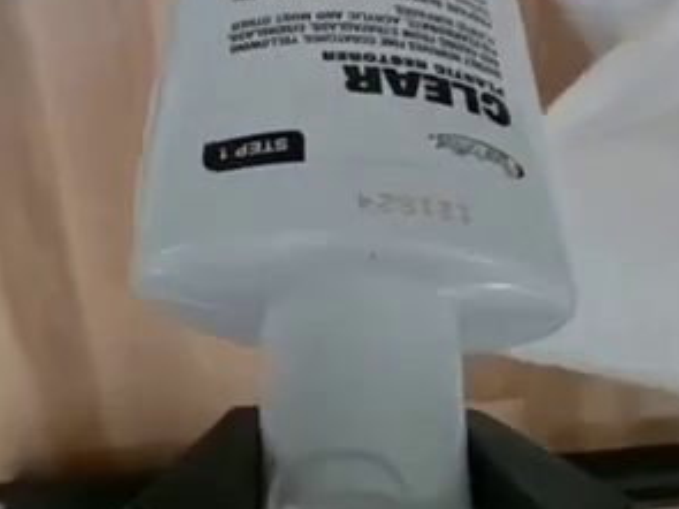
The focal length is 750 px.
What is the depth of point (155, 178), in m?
0.11
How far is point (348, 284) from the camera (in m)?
0.10
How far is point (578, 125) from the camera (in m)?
0.26
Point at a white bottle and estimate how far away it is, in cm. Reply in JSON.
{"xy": [348, 236], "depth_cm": 9.2}
